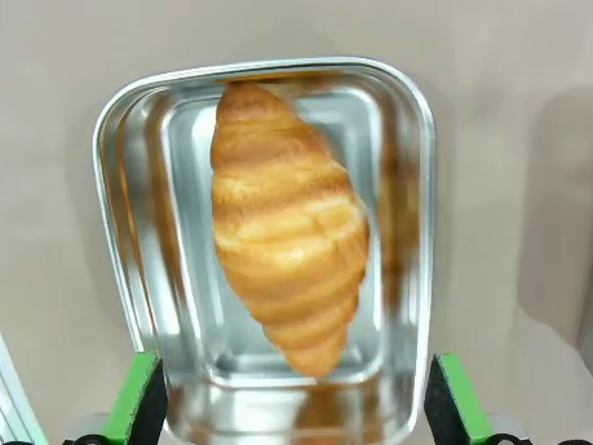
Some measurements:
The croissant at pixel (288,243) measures 6.5 centimetres across.
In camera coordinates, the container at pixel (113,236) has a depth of 17.7 centimetres.
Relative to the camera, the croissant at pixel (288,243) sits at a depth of 18.6 centimetres.
